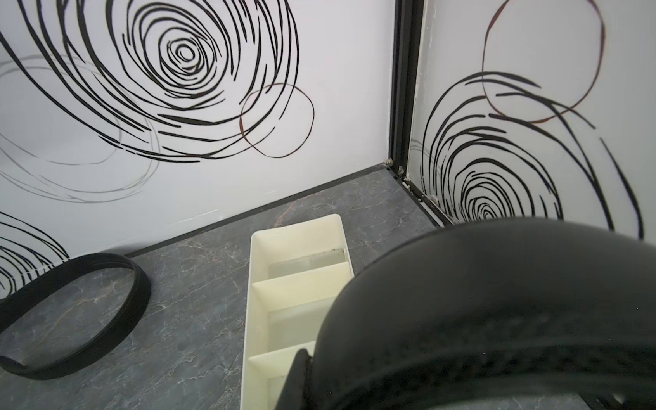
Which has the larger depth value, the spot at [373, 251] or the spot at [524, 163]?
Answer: In terms of distance to the camera, between the spot at [373, 251] and the spot at [524, 163] the larger belongs to the spot at [373, 251].
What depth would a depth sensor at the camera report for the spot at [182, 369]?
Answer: The spot at [182, 369] is at a depth of 14.3in.
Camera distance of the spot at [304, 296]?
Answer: The spot at [304, 296] appears at a camera distance of 14.2in.
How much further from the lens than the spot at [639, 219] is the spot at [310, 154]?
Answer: Relative to the spot at [639, 219], the spot at [310, 154] is further back by 11.2in.
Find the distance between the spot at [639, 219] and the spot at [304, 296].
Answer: Straight-line distance, the spot at [639, 219] to the spot at [304, 296]: 14.1in.
